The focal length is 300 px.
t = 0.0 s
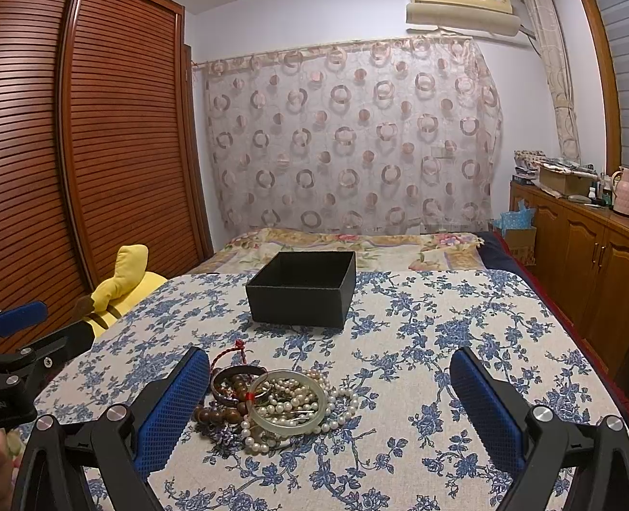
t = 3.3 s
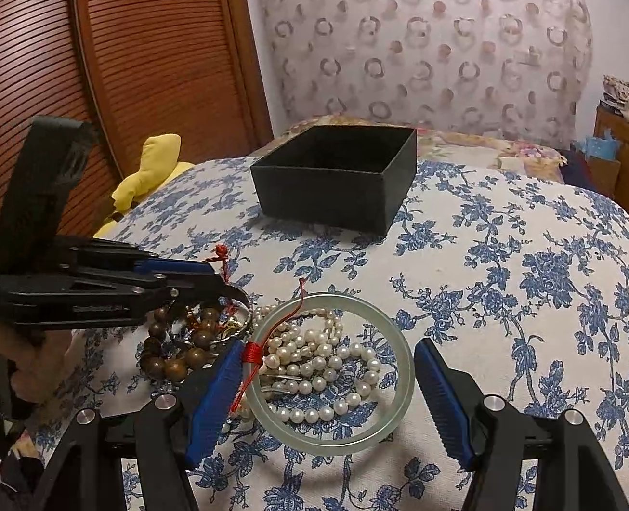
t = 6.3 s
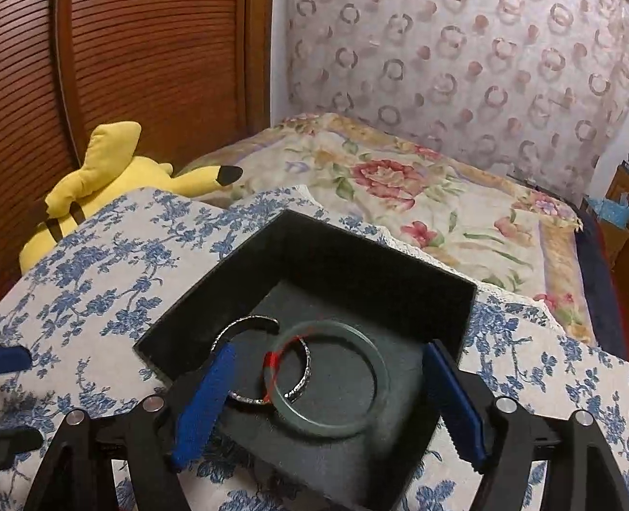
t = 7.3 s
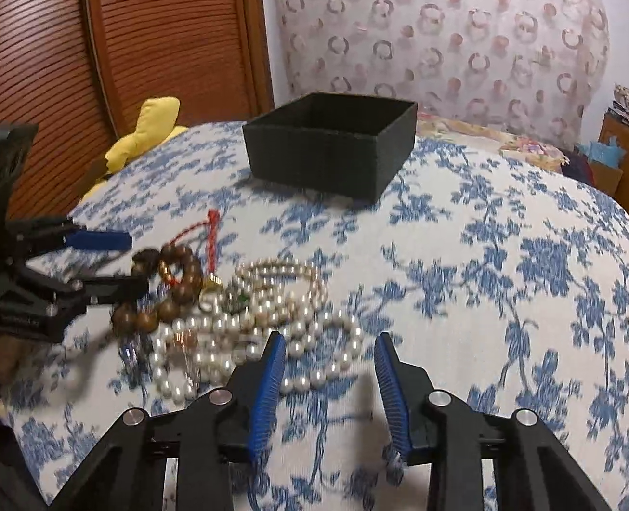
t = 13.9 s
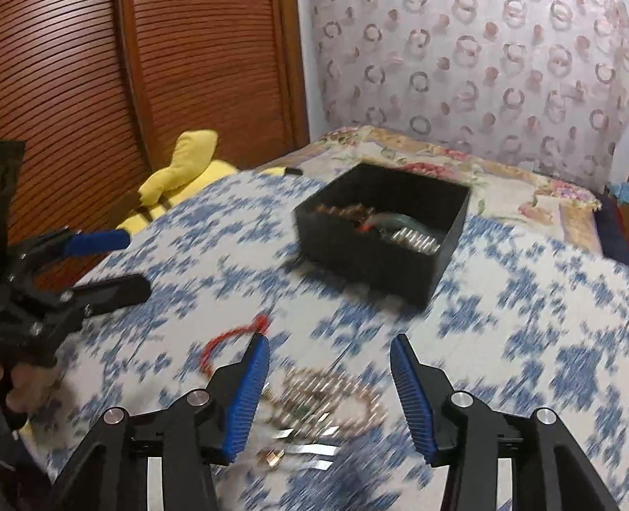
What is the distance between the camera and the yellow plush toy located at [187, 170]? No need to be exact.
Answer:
64 cm
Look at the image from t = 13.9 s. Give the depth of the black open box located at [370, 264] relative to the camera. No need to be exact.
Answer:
23 cm
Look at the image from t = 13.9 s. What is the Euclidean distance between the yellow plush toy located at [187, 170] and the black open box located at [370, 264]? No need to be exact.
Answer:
58 cm
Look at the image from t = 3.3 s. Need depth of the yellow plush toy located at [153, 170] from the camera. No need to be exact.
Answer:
63 cm
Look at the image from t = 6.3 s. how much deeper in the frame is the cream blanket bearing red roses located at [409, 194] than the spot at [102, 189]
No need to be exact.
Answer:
40 cm
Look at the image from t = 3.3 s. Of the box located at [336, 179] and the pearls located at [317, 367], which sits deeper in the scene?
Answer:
The box
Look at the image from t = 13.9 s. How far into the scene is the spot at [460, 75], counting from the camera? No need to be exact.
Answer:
149 cm
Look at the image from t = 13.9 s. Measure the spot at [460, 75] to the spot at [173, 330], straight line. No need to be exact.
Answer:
206 cm
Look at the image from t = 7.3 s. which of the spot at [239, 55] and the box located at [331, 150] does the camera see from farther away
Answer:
The spot at [239, 55]
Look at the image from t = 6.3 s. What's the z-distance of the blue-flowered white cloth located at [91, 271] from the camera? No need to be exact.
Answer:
22 cm
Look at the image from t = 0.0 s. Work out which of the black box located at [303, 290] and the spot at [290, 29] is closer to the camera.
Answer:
The black box located at [303, 290]
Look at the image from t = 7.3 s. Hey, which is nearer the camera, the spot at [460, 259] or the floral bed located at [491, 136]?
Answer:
The spot at [460, 259]
